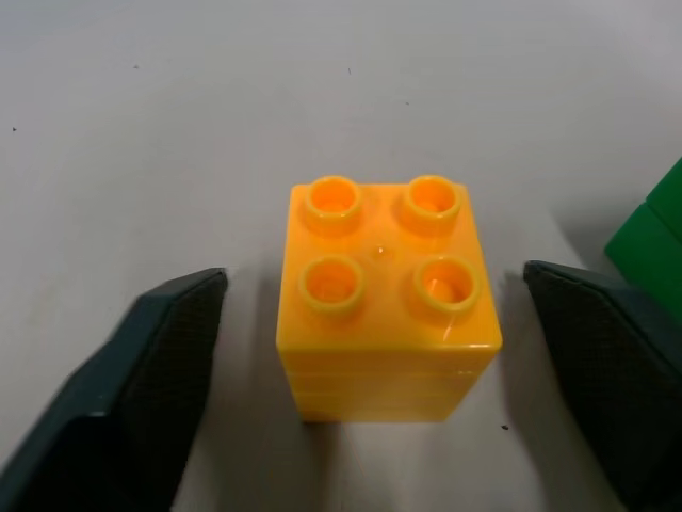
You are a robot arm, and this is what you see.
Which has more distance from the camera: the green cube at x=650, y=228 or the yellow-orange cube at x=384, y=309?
The more distant is the green cube.
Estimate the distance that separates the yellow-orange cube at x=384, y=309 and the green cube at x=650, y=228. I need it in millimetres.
I'd say 68 mm.
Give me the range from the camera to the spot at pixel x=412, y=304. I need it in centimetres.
Roughly 6 cm from the viewpoint.
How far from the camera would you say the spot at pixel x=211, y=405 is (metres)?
Looks like 0.08 m.
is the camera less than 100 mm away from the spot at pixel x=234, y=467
Yes
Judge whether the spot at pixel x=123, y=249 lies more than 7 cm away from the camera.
Yes
